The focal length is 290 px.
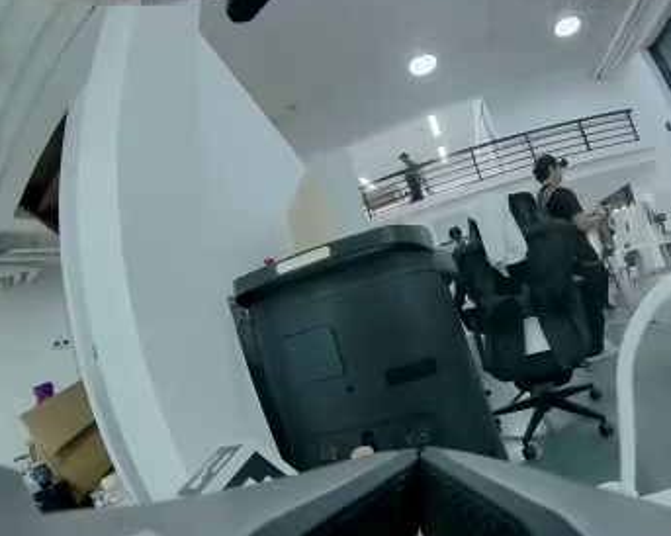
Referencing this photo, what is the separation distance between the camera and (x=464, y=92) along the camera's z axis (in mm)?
5497

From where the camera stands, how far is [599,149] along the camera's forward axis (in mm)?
4118

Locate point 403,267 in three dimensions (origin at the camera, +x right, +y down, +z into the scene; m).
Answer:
(0.148, -0.004, 0.638)

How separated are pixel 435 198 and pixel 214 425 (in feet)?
18.90

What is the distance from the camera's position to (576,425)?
976mm

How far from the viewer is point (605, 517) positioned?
3.4cm

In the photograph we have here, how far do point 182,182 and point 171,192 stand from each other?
0.162 ft

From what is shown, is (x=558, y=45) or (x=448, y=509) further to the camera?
(x=558, y=45)

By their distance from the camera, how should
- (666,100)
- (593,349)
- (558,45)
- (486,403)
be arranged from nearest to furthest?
(486,403) < (593,349) < (666,100) < (558,45)

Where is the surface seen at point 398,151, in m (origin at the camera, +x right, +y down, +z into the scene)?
(1.253, -2.544, 6.155)

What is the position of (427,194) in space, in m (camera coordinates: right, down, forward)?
(1.832, -1.554, 5.844)

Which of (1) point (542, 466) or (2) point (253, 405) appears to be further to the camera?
(1) point (542, 466)

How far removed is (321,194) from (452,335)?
54.95 inches

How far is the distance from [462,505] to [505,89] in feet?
23.55

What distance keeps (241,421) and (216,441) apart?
0.08 meters

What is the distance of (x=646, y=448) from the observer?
0.59 meters

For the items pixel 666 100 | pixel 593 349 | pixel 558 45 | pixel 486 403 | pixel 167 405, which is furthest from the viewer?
pixel 558 45

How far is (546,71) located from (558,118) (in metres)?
1.13

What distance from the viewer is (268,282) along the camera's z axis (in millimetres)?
675

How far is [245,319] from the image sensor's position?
813mm

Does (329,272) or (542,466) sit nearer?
(329,272)

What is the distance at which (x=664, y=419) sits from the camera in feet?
2.14

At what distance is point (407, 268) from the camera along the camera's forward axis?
637 millimetres
